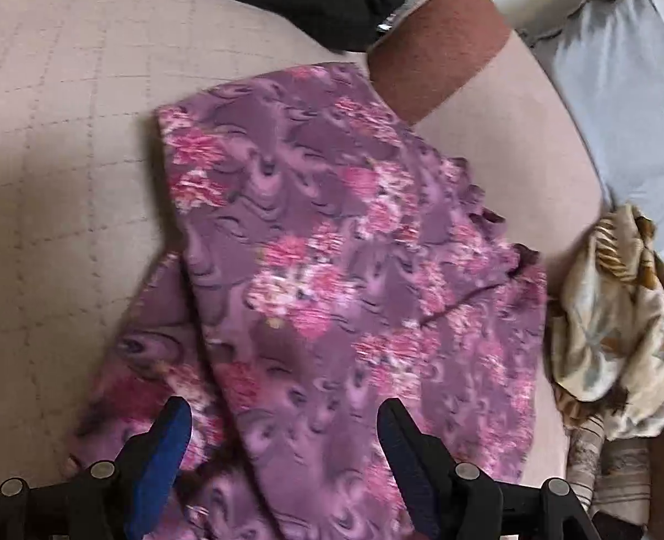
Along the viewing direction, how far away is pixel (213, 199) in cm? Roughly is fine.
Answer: Pixel (213, 199) sits about 15 centimeters away.
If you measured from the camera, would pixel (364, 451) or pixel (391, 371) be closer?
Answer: Pixel (364, 451) is closer to the camera.
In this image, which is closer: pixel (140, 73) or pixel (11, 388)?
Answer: Pixel (11, 388) is the nearer one.
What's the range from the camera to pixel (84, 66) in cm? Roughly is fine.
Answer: Close to 13 centimeters.
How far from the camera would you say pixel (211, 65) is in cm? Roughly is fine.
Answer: 19 centimeters from the camera.
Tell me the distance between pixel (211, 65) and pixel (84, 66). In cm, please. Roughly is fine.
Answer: Close to 9 centimeters.
